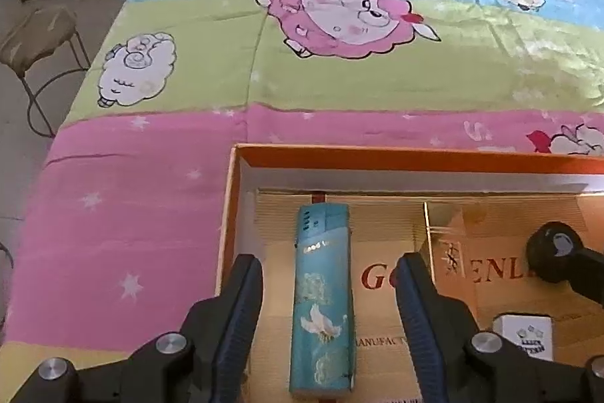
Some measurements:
the teal lighter seen at (323,303) how wide
Report lengths in m.

About 0.021 meters

The small white pack seen at (527,335) or the orange-rimmed box seen at (463,157), which one's closer?

The small white pack

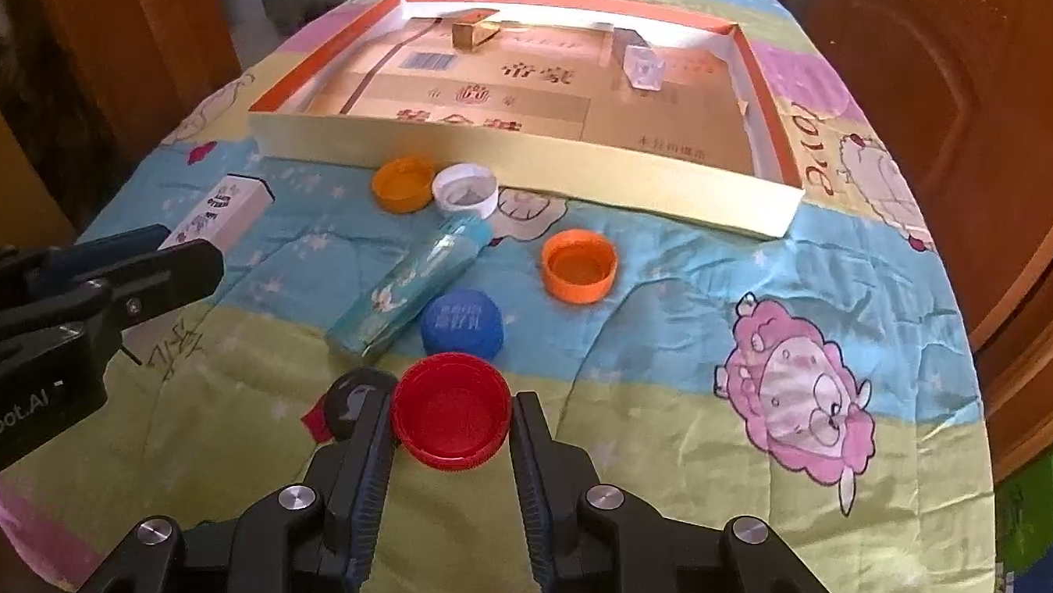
the white cap seen at (464,192) how wide
Report lengths in m.

About 0.031 meters

The slim light-blue box seen at (414,287) or the small gold box seen at (474,33), which one's closer?

The slim light-blue box

